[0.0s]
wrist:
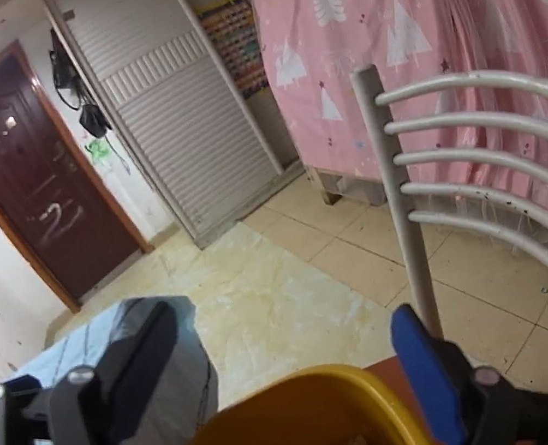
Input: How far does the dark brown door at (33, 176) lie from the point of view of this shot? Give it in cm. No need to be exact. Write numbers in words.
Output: two hundred eight centimetres
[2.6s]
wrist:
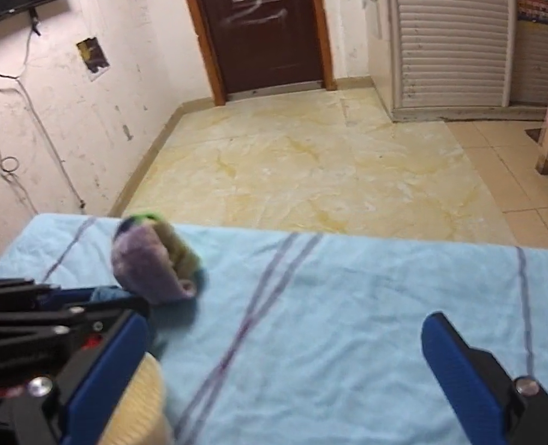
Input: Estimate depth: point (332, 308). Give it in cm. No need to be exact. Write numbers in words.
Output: nineteen centimetres
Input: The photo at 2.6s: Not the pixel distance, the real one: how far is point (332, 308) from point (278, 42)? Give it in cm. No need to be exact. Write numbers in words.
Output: two hundred thirty-seven centimetres
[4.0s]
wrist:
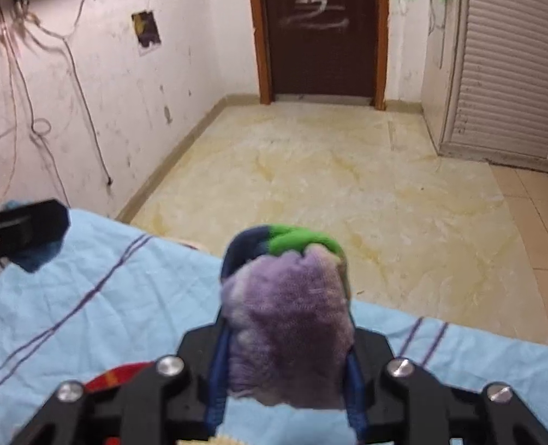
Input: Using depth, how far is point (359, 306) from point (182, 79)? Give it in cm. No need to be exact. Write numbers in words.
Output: one hundred ninety-seven centimetres
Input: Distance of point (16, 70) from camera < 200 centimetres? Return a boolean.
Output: true
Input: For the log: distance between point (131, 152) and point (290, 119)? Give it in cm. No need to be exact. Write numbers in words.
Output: one hundred eleven centimetres
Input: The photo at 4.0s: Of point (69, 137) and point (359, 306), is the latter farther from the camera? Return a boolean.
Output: false
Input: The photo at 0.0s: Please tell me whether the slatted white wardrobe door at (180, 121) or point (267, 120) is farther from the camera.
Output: point (267, 120)
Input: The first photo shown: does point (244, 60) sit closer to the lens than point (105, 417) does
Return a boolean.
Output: false
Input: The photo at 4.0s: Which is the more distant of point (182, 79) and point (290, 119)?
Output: point (290, 119)
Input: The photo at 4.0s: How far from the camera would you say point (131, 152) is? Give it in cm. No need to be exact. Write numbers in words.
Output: one hundred forty-six centimetres
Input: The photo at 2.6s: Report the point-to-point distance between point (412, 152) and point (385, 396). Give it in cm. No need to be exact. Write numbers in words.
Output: one hundred sixty-two centimetres
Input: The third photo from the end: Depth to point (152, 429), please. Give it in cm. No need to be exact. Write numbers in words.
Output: twenty-five centimetres
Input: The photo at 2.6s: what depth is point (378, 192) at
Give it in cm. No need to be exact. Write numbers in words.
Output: one hundred forty centimetres
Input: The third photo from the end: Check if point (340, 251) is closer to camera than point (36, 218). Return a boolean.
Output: true
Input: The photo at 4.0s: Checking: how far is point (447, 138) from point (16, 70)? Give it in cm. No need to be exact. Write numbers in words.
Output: two hundred two centimetres
